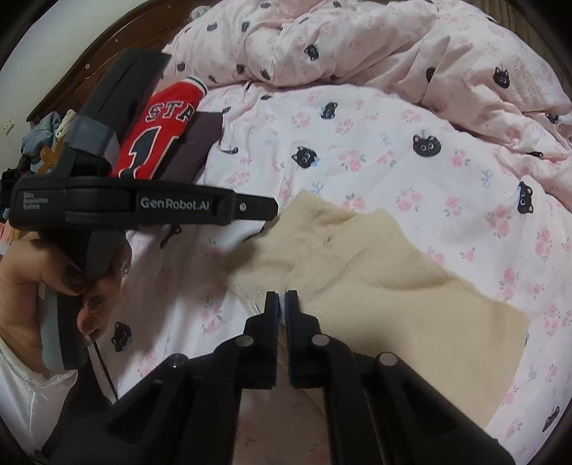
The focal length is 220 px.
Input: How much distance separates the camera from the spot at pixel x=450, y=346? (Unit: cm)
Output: I'd say 10.5 cm.
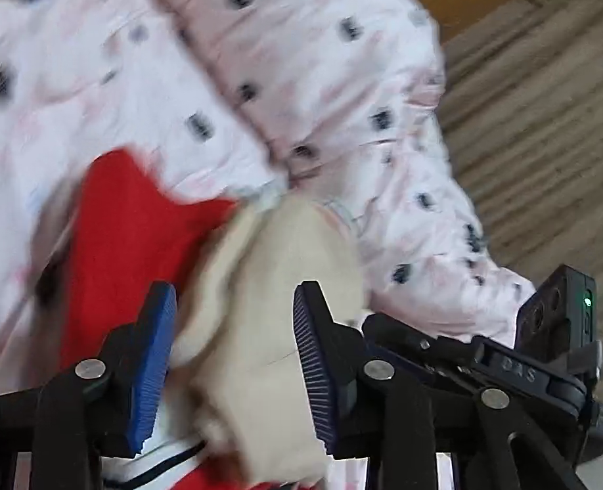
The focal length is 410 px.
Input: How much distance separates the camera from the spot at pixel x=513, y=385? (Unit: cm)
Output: I'd say 16.9 cm.
